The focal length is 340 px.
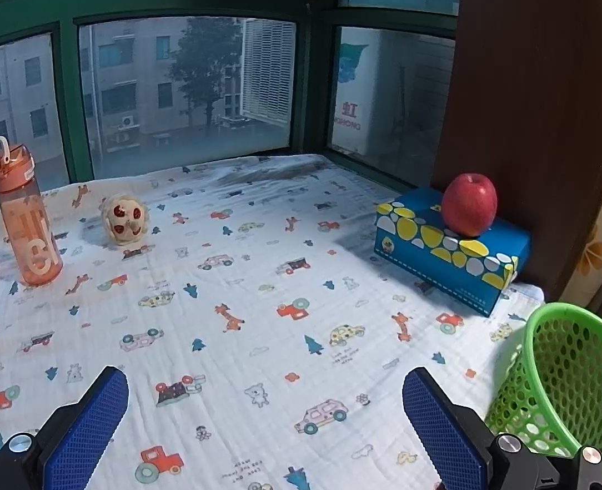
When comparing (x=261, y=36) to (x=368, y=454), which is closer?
(x=368, y=454)

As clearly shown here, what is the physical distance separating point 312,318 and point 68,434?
364 millimetres

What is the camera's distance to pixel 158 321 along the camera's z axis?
0.383m

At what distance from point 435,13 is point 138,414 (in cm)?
86.9

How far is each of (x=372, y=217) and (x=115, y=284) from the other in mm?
478

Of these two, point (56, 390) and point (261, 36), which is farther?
point (261, 36)

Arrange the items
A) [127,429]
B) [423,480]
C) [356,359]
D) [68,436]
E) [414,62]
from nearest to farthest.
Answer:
[68,436] < [423,480] < [127,429] < [356,359] < [414,62]

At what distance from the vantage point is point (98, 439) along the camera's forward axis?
0.075m

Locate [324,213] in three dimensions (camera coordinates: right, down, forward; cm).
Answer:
(4.5, -6.2, 66.5)

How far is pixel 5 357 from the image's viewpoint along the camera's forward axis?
0.941 ft

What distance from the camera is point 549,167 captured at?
16.59 inches

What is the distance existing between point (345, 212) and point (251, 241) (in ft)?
0.699

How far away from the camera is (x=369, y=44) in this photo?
974mm

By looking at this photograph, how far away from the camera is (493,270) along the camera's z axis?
0.393 meters

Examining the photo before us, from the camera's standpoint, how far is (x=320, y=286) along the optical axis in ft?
1.543

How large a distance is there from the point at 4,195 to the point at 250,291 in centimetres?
37.4

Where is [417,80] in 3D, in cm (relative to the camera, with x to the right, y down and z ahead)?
(44.1, -61.0, 112.0)

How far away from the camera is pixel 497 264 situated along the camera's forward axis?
388 millimetres

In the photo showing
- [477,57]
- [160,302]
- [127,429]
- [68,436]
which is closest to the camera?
[68,436]

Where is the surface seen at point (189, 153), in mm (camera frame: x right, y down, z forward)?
(-267, -228, 784)

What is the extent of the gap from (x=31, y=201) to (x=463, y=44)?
713 mm

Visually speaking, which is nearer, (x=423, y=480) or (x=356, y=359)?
(x=423, y=480)

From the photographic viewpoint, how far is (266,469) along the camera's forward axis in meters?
0.244
